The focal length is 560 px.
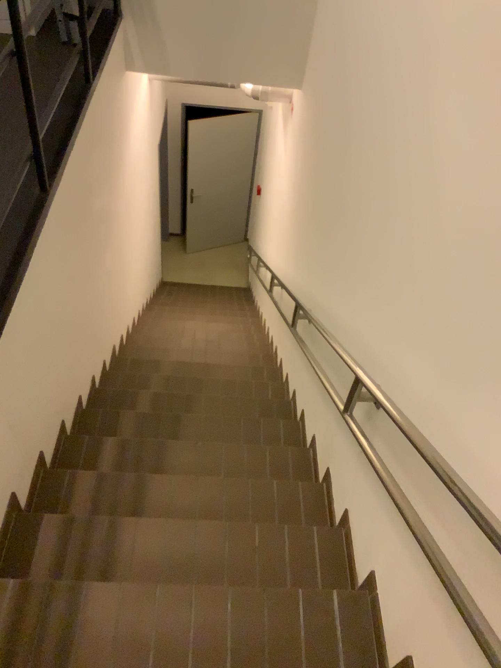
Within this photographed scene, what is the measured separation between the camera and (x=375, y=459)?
1.63 meters

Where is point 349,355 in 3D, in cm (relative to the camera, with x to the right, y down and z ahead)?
(38, 11, 215)

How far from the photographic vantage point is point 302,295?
3.24m

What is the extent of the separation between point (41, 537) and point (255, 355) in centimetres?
250

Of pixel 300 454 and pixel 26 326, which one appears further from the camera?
pixel 300 454

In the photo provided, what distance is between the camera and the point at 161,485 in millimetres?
2285

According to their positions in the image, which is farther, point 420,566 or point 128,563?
point 128,563

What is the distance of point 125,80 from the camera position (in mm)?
3797

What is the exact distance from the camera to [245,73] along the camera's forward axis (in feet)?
12.3

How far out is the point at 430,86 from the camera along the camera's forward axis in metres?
1.47

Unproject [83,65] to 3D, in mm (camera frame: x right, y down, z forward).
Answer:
(-776, -1224, 2613)

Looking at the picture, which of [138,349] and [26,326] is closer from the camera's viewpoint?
[26,326]

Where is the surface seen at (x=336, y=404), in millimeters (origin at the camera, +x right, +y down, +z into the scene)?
(344, 306, 2207)

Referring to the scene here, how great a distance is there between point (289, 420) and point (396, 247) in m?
1.56

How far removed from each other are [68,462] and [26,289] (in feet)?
2.72

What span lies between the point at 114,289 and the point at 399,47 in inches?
99.4

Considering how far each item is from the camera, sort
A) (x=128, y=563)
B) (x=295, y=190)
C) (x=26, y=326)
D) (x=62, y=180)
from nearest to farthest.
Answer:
(x=128, y=563), (x=26, y=326), (x=62, y=180), (x=295, y=190)

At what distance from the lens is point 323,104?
3.00 metres

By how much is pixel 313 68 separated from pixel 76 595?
3.10 m

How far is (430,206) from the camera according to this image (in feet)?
4.73

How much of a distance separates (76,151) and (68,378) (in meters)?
1.02

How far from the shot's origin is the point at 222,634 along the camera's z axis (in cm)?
156

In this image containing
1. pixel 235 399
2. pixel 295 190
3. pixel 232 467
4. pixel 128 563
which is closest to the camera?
pixel 128 563
